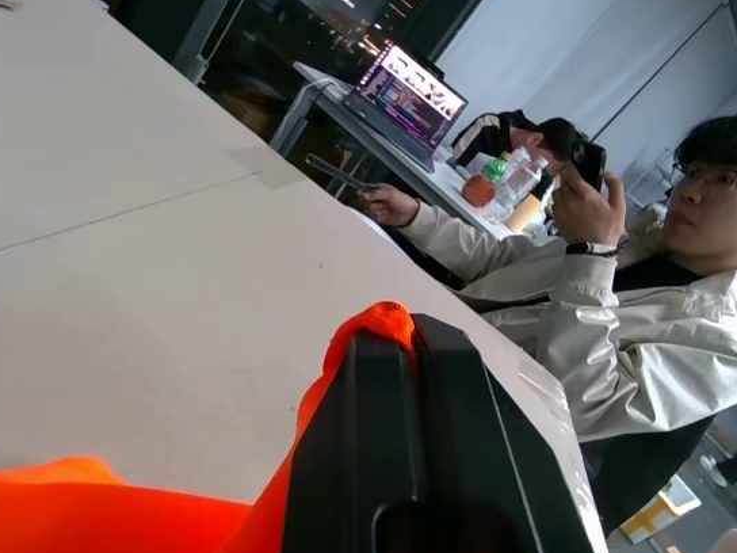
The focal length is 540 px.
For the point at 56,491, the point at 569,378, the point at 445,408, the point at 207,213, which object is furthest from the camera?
the point at 569,378

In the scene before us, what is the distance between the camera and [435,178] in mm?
1478

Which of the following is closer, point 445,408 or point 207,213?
point 445,408

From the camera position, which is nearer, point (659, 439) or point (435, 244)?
point (659, 439)

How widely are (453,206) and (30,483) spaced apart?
4.275ft

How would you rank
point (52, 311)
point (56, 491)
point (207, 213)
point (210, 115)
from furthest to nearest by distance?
point (210, 115) > point (207, 213) > point (52, 311) > point (56, 491)

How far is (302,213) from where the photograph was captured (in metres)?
0.508

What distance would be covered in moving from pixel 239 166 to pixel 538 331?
56.7 centimetres

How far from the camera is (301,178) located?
0.587 metres

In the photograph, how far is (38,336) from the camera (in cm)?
21.0

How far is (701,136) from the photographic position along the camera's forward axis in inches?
34.99

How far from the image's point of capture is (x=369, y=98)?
1.636 metres

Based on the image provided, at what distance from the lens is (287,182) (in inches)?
21.71

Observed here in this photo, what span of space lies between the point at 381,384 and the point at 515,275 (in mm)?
1010

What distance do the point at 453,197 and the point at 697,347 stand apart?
0.727 meters

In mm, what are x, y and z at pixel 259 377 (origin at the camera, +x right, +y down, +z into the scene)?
(-57, 53, 277)

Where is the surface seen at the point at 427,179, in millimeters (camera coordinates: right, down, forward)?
(152, -252, 1407)

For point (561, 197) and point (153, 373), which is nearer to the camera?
point (153, 373)

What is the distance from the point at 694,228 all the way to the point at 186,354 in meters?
0.889

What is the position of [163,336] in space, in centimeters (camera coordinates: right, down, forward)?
(-10.0, 2.9, 25.6)

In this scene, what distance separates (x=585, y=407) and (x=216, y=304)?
65.9 centimetres

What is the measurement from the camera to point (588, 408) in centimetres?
79.2

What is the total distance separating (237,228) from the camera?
15.63 inches
